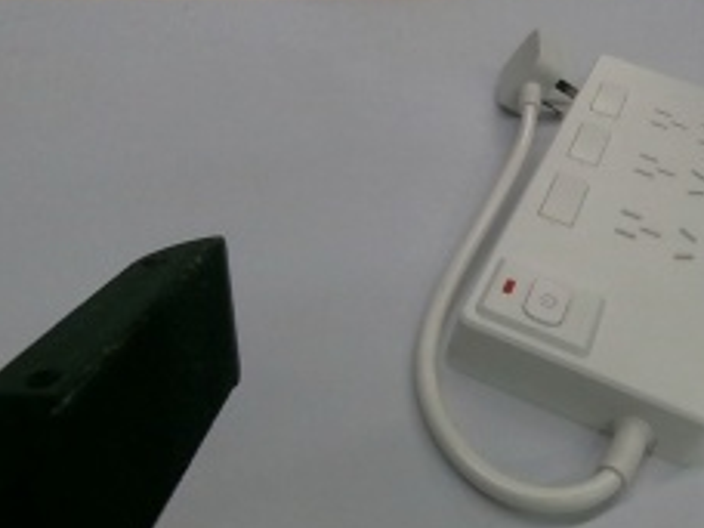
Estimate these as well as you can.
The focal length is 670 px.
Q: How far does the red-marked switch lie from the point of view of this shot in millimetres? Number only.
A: 214
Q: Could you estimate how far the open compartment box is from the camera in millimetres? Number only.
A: not in this picture
